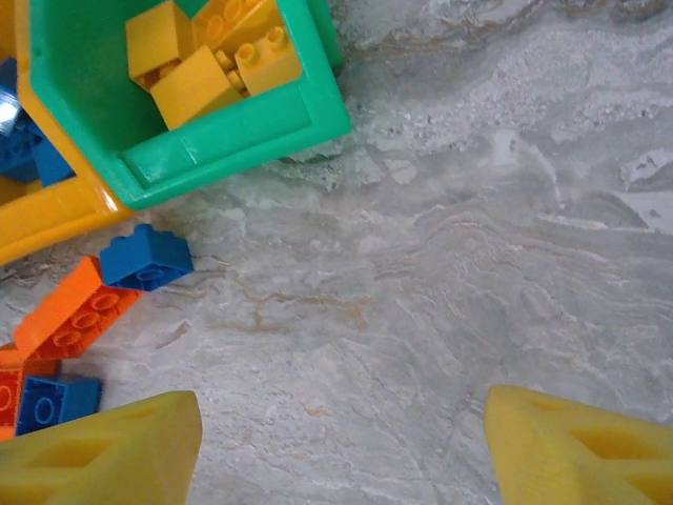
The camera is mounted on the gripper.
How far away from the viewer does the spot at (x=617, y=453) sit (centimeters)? Roughly 7.1 centimeters from the viewpoint.
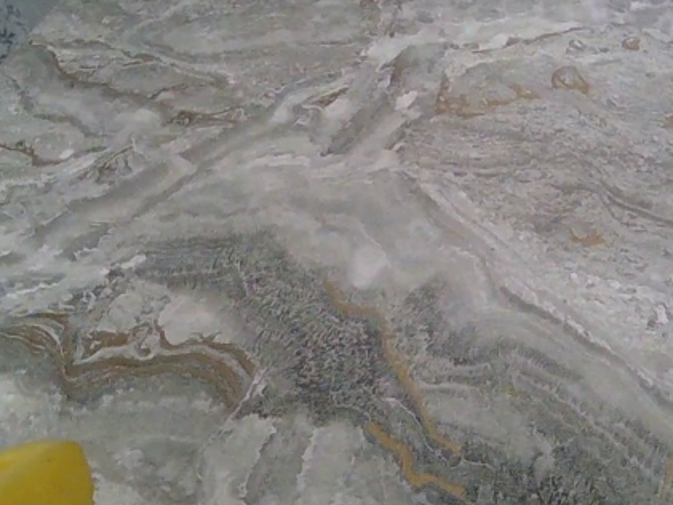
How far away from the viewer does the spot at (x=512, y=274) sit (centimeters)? Roughly 17.8 centimeters from the viewpoint.
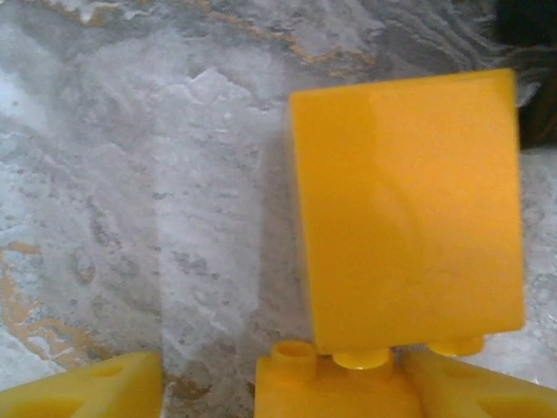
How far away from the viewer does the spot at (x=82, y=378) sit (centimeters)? Roughly 7.4 centimeters from the viewpoint.
